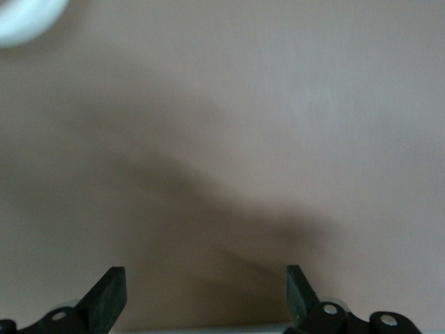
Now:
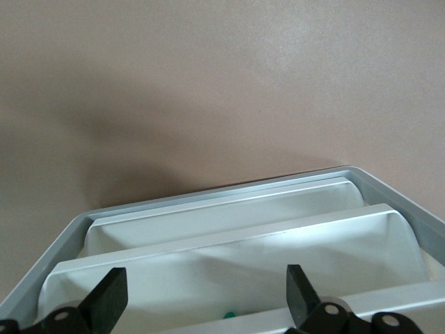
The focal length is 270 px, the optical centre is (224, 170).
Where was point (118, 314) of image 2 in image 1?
on the gripper
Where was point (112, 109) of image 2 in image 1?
[153, 259]
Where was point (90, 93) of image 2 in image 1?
[136, 246]
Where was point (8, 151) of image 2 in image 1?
[53, 280]
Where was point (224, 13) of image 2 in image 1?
[263, 202]
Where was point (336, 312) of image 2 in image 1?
on the gripper
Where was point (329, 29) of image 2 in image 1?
[349, 222]
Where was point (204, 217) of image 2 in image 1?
out of view
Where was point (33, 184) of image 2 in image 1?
hidden
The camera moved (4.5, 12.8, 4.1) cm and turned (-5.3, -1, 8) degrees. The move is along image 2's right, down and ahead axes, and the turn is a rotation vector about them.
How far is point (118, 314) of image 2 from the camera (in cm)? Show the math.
Same point in image 1: it moves with the camera, so can't triangulate
Estimated depth: about 13.9 cm
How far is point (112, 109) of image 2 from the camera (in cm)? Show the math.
Same point in image 1: (153, 259)
Lens distortion: small
Without the rotation = (153, 259) rotated by (5.3, 1, -8) degrees = (171, 240)
Parallax in y = 240 - 109 = 131 px
Pixels from centre = 240 - 170 = 70 px
Depth = (focal length * move down - pixels from centre * move ahead) / parallax = (270 * 12.8 - 70 * 4.1) / 131 = (3456 - 287) / 131 = 3169 / 131 = 24.2 cm
